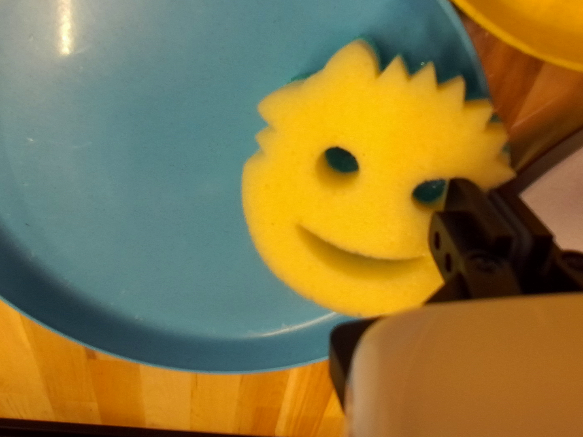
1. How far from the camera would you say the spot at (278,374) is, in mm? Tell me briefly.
312 mm or so.
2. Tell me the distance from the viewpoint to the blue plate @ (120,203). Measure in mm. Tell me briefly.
217 mm from the camera.
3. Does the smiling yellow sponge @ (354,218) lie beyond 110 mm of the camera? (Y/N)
Y
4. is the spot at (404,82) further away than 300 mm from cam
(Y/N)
N
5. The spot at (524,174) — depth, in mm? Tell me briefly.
Depth: 197 mm.
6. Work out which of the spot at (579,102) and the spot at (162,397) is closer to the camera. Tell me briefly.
The spot at (579,102) is closer to the camera.
